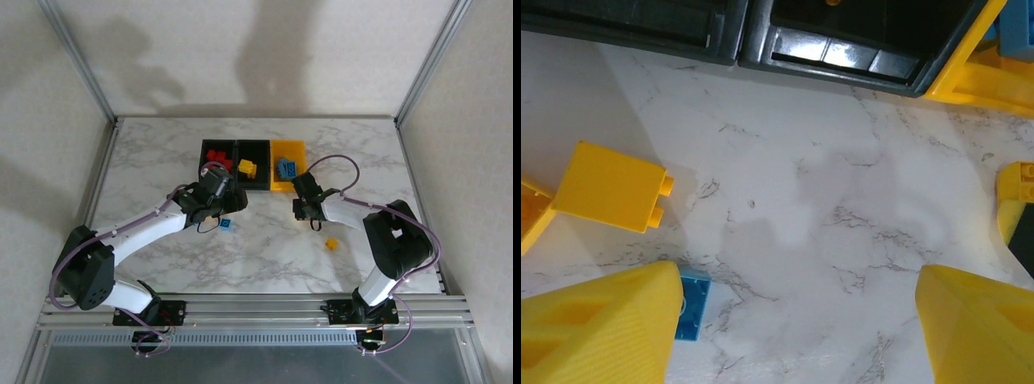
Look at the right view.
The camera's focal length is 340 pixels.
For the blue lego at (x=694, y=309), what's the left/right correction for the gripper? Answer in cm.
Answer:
5cm to the left or so.
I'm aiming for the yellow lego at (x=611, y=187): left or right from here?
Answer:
Left, no doubt.
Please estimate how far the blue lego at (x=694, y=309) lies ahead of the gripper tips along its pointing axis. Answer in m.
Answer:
Something like 0.04m.
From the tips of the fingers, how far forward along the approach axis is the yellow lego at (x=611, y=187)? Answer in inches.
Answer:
2in along the approach axis.
